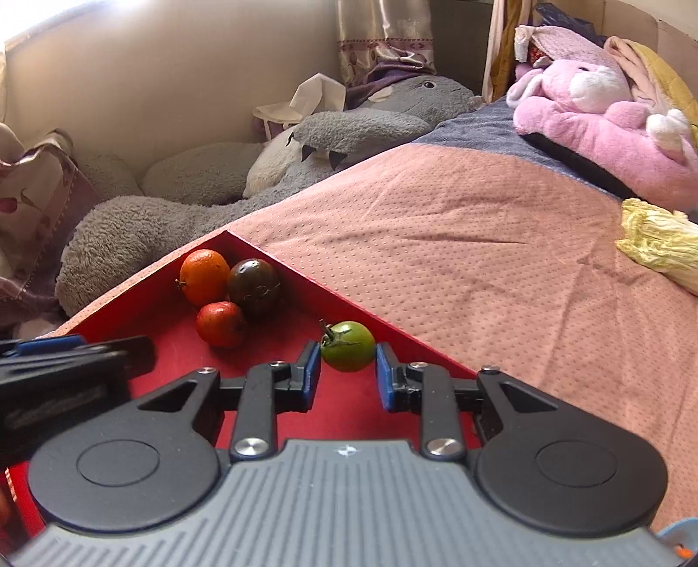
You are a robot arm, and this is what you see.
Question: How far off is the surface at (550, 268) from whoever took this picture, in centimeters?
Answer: 24.8 centimeters

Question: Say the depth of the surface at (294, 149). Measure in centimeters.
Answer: 76.8 centimeters

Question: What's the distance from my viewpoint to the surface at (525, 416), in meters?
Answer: 0.062 meters

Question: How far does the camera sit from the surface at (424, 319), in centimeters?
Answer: 21.8 centimeters

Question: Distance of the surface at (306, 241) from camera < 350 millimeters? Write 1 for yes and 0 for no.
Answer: 1

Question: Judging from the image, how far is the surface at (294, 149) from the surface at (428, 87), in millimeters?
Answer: 634 millimeters

